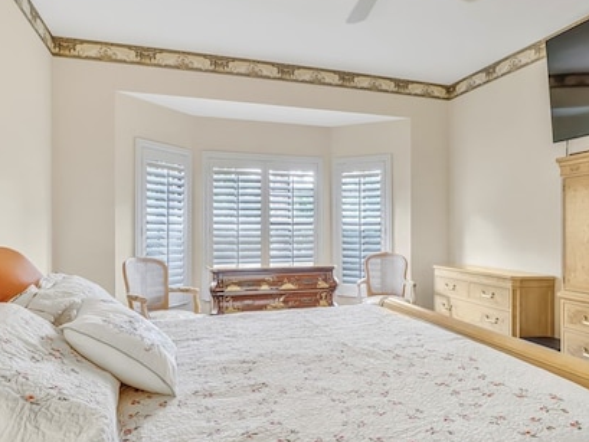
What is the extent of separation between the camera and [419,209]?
15.3ft

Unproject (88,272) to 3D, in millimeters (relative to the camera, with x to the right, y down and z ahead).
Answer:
(-1771, 455, 3793)

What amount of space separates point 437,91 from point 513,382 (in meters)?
3.99

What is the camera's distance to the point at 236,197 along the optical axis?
4806 millimetres

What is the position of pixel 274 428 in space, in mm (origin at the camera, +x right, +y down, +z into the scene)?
(-52, 556, 1127)

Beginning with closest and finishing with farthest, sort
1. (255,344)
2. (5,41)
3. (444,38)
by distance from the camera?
1. (255,344)
2. (5,41)
3. (444,38)

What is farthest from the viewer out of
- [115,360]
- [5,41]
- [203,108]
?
[203,108]

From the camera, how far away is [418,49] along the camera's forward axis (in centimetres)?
381

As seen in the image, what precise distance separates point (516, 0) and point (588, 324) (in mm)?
2216

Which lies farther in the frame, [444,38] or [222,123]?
[222,123]

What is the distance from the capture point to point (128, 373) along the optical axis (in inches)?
52.0

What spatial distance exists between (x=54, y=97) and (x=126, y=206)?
105 centimetres

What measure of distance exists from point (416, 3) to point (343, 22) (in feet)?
1.92

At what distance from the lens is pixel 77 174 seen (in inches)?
149

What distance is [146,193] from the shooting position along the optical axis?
13.7 ft

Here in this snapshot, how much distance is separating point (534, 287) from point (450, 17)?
2.20m

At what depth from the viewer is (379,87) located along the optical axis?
15.0 ft

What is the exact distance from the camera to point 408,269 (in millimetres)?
4554

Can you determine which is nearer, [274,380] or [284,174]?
[274,380]

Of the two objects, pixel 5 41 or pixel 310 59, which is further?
pixel 310 59

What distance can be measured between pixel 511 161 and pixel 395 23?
1658 millimetres

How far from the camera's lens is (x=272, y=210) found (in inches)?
194

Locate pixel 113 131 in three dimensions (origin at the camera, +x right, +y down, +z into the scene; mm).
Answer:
(-1572, -772, 3869)
